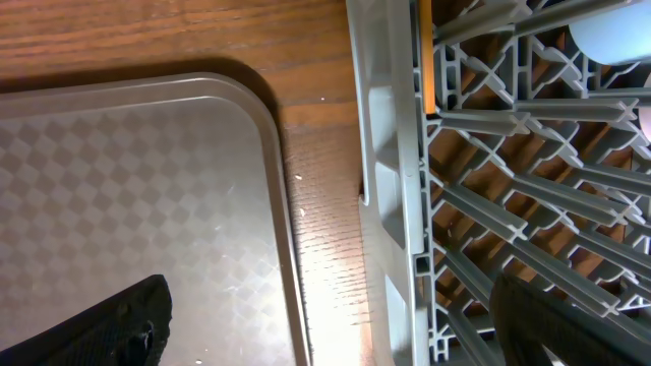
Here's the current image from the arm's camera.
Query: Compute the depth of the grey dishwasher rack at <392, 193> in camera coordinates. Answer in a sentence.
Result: I'd say 16.7 cm.
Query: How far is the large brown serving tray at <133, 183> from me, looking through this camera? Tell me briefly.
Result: Approximately 23.7 cm.
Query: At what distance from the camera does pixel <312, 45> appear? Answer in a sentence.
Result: It's about 22.5 cm away.
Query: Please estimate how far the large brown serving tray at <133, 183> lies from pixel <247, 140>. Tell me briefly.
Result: Straight line: 8.8 cm.
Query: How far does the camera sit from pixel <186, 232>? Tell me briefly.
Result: Roughly 24.8 cm from the viewpoint.
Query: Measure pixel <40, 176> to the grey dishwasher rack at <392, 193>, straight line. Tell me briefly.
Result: Looks like 24.4 cm.
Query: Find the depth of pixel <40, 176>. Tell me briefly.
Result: 23.1 cm.
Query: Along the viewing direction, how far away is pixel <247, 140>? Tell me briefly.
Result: Looks like 23.5 cm.
